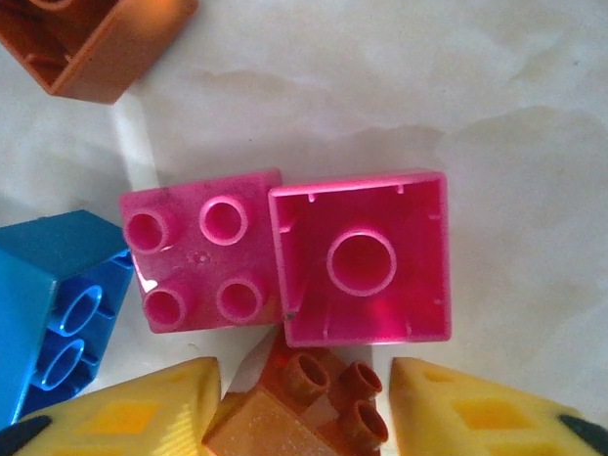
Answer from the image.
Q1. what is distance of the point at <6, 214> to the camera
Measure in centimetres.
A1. 10.5 cm.

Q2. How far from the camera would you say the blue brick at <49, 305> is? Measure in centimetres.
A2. 7.2 cm.

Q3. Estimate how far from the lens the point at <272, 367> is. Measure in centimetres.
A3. 7.9 cm.

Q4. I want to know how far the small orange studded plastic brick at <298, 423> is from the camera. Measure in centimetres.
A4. 7.0 cm.

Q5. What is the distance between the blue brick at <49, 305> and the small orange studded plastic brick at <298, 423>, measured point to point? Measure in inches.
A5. 2.0 in.

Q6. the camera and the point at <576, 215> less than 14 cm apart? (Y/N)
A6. Y.

